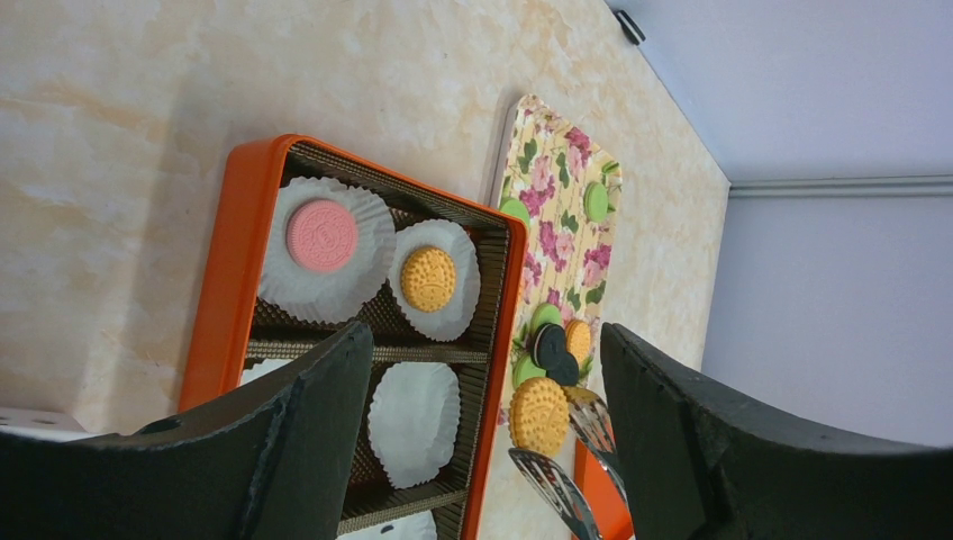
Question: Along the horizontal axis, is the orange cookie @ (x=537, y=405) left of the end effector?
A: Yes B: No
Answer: B

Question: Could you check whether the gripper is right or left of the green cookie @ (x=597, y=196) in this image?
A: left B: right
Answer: A

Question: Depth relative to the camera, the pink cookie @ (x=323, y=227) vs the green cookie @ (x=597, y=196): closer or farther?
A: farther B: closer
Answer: B

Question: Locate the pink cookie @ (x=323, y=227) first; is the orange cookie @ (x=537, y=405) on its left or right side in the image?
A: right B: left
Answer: A

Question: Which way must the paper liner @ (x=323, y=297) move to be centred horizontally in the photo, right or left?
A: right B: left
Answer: A

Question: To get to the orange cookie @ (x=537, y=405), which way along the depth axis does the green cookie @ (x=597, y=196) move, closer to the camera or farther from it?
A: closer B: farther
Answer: A

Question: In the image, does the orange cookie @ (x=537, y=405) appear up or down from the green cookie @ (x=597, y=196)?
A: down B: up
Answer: A

